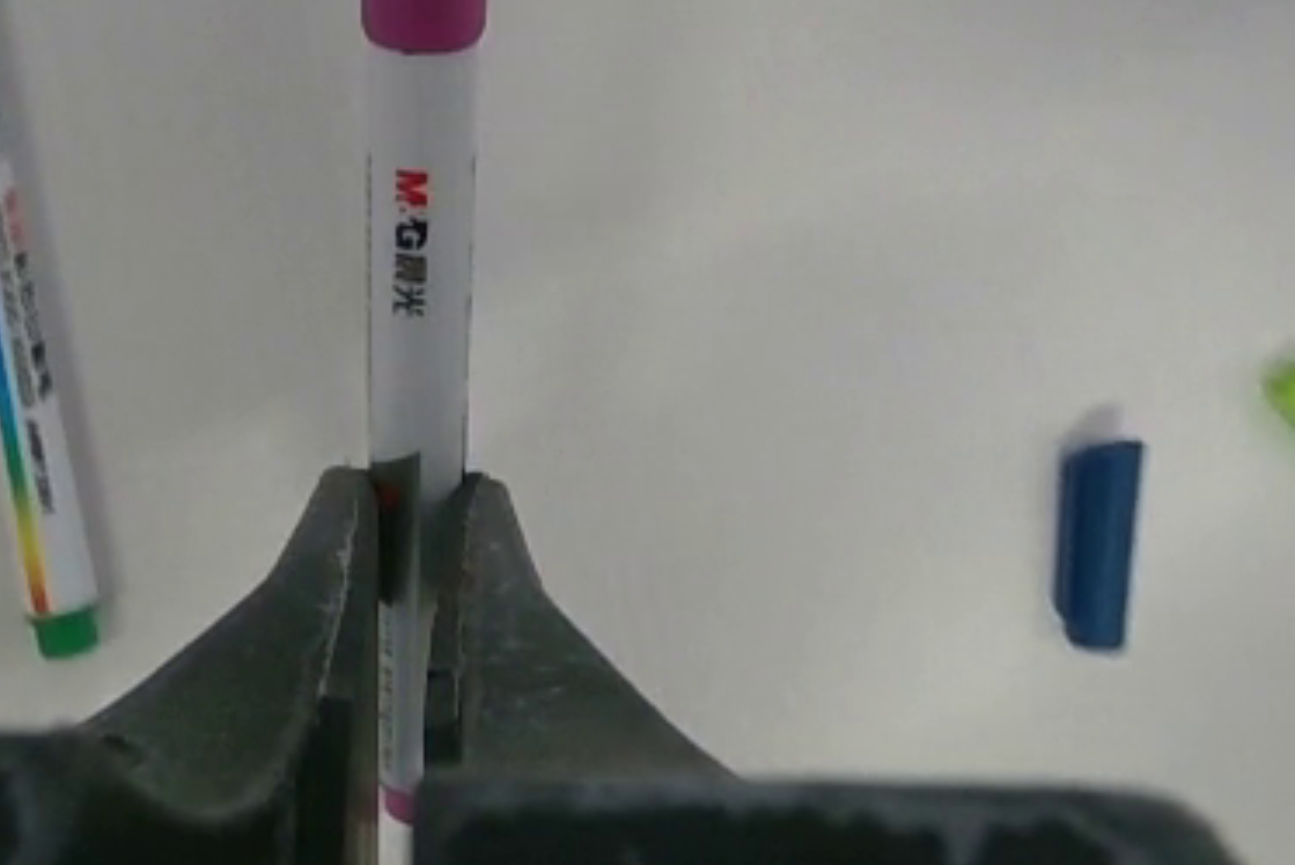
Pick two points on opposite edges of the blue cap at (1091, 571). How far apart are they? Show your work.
Physical size ≈ 4.1 cm
Edge pixels: (1084, 646), (1105, 442)
Apparent size = sqrt((1105 - 1084)^2 + (646 - 442)^2) = 205 px
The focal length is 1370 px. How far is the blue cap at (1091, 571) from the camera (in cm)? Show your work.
Depth = focal length * physical size / apparent size = 1370 * 4.1 / 205 = 27.4 cm
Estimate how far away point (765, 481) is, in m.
0.244
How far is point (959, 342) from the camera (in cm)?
25.6
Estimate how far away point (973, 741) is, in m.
0.265
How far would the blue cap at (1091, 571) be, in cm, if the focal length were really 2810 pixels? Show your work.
Depth = focal length * physical size / apparent size = 2810 * 4.1 / 205 = 56.2 cm
